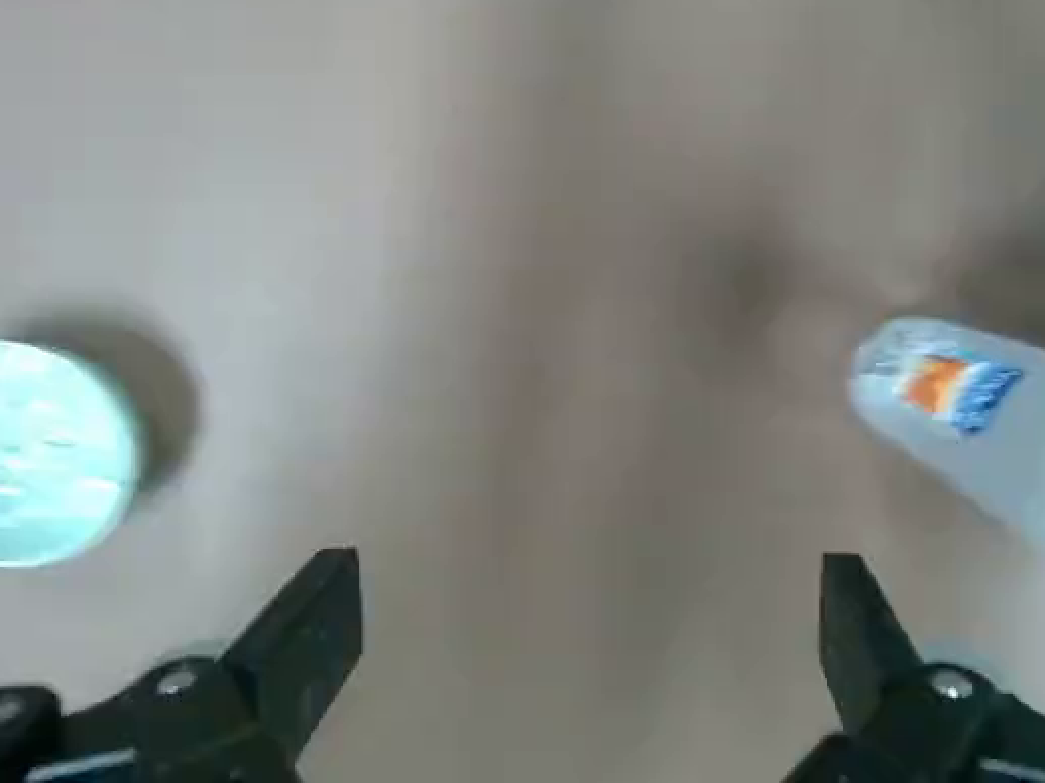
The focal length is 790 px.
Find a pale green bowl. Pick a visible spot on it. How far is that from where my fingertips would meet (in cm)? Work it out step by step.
Where the fingertips would meet: pixel (595, 564), depth ≈ 15.6 cm
Pale green bowl: pixel (61, 420), depth ≈ 48.6 cm
Forward = object depth − fingertip depth = 48.6 − 15.6 = 33.0 cm
Right of the fingertips ≈ -35.2 cm
Down from the fingertips ≈ 1.9 cm
Straight-line distance = √(forward² + right² + down²) = √(33.0² + (-35.2)² + 1.9²) = 48.3 cm
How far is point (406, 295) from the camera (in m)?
0.517
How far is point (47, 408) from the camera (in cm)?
48.5
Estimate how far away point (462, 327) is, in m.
0.523
